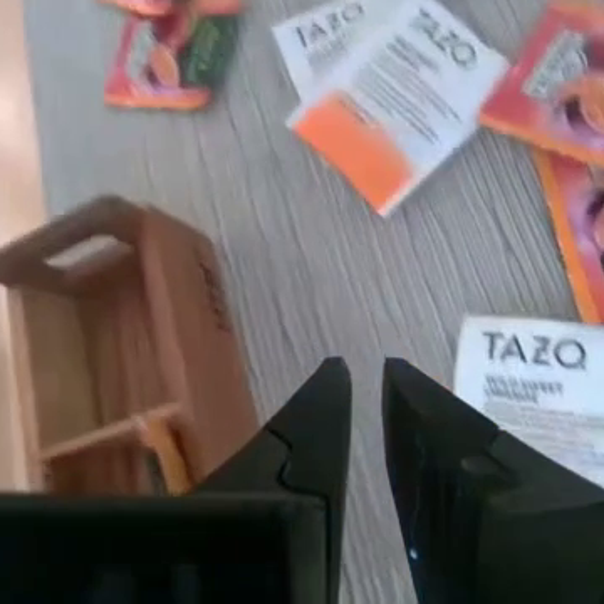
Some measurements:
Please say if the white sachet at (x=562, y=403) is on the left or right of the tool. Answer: right
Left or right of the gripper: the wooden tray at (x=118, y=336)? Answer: left
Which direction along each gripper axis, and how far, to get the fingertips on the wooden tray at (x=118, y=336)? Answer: 105 mm to the left; 51 mm down; 140 mm forward
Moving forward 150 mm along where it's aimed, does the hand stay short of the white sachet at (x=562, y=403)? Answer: no
